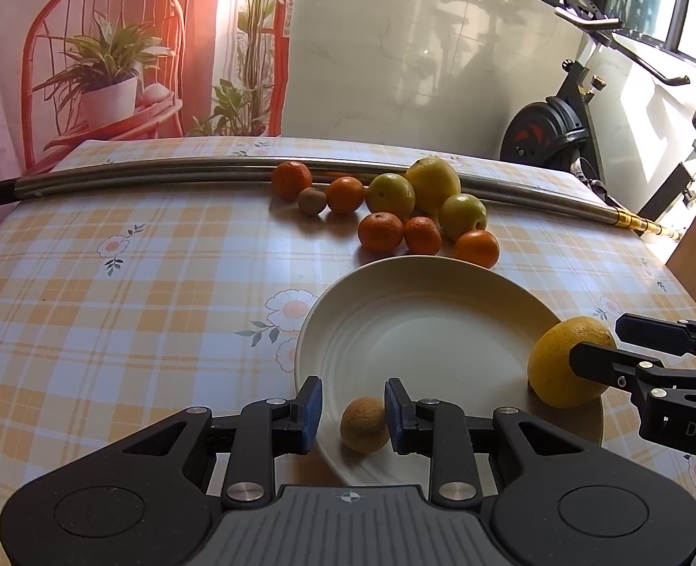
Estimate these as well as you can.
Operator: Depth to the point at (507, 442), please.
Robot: roughly 3.0 inches
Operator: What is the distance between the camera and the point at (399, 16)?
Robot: roughly 42.5 inches
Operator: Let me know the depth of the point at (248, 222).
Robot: roughly 12.1 inches
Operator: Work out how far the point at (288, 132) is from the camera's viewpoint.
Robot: roughly 52.2 inches
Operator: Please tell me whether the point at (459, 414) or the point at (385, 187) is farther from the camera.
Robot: the point at (385, 187)
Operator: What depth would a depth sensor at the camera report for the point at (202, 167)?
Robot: roughly 13.3 inches
